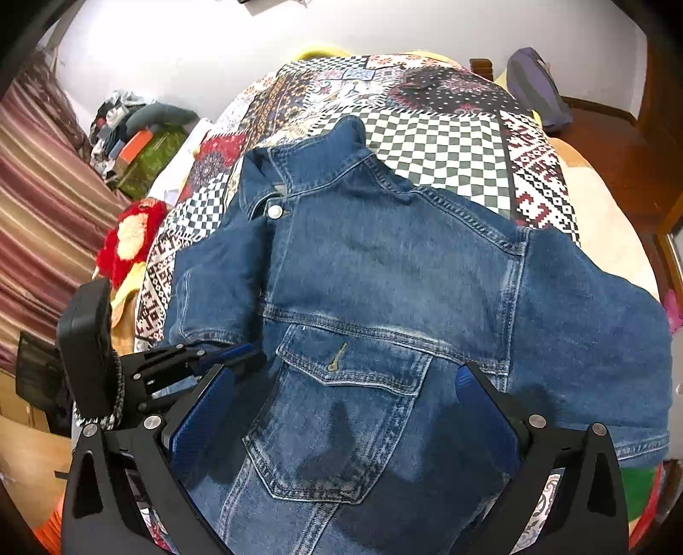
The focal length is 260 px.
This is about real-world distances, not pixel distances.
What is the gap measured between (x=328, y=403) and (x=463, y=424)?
10.2 centimetres

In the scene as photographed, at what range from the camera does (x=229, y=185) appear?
41.1 centimetres

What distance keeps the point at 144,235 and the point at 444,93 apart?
781mm

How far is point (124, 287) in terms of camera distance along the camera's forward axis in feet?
1.42

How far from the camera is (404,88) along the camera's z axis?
35.1cm

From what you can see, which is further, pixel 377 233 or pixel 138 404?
pixel 377 233

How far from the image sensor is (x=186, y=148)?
0.79 metres

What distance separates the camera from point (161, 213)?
0.61 metres

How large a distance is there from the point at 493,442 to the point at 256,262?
0.27 metres

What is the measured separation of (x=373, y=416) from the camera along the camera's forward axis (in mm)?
172

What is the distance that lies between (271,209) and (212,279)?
0.362 ft

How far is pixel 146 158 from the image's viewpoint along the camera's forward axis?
1.07m

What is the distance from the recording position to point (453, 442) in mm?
141

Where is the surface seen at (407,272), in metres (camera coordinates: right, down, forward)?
(0.056, -0.013, 0.226)

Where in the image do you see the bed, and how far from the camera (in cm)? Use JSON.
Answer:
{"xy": [448, 141], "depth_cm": 27.9}

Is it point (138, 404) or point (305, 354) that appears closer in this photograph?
point (138, 404)

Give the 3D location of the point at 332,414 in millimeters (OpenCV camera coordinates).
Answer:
(-8, 95, 182)

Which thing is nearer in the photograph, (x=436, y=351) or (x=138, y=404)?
(x=138, y=404)
